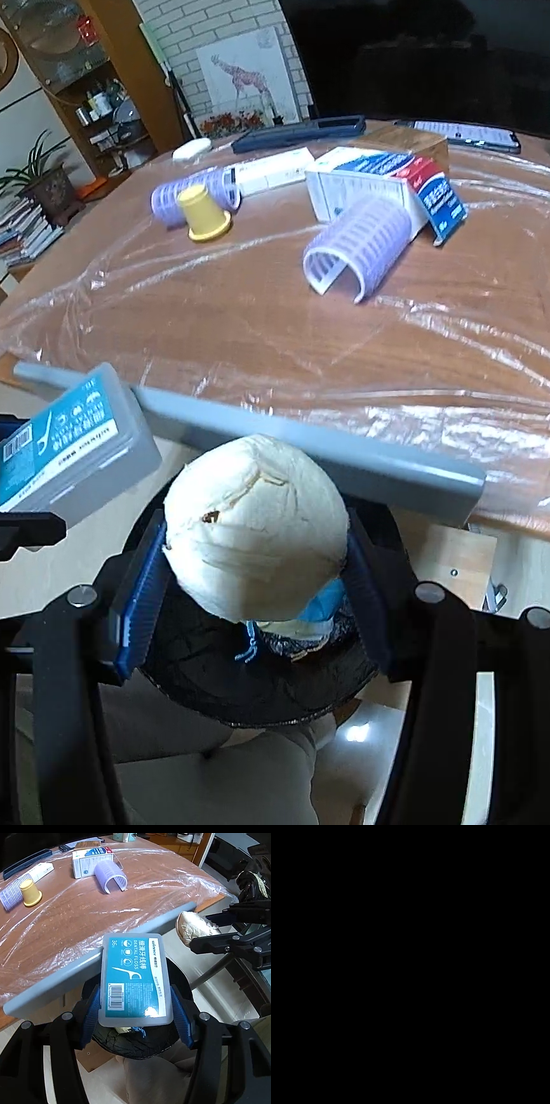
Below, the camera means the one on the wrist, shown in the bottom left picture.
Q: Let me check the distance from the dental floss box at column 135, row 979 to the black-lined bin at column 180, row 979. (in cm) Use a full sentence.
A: A straight line from the dental floss box at column 135, row 979 to the black-lined bin at column 180, row 979 would be 23.6 cm long.
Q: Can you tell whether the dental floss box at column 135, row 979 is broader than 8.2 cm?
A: No.
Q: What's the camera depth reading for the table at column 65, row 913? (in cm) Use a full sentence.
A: Along the camera's viewing axis, the table at column 65, row 913 is 19.2 cm out.
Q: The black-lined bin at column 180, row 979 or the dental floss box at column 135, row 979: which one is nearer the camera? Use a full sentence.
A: Checking the black-lined bin at column 180, row 979 against the dental floss box at column 135, row 979, the one with less depth is the dental floss box.
